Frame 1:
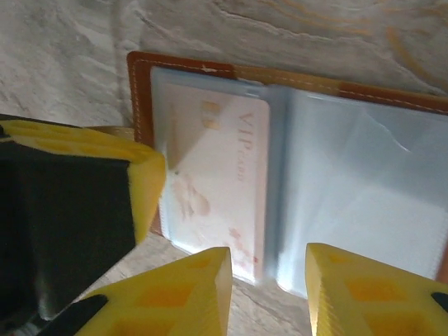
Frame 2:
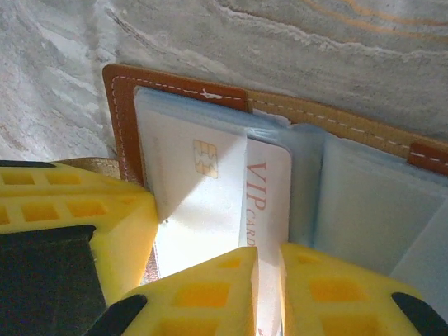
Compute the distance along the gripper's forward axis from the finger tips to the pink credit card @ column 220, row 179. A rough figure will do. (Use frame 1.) 0.05 metres
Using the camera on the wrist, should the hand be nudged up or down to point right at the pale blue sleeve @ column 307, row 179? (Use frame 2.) up
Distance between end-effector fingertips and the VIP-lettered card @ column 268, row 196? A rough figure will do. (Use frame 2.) 0.02 metres
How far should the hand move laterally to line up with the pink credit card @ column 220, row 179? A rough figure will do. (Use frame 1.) left 0.02 metres
